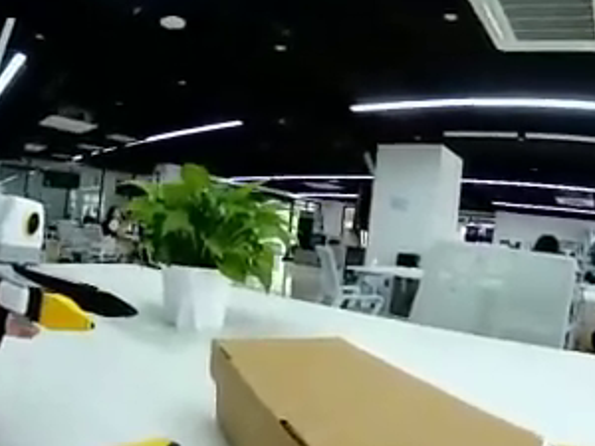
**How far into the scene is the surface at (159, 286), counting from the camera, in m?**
approximately 1.322 metres

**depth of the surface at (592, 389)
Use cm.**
approximately 54.5 centimetres

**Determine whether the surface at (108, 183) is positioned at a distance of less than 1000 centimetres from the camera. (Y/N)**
Y

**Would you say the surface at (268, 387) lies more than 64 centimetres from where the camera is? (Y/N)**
N

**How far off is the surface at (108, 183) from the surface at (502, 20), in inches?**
approximately 211.0 inches

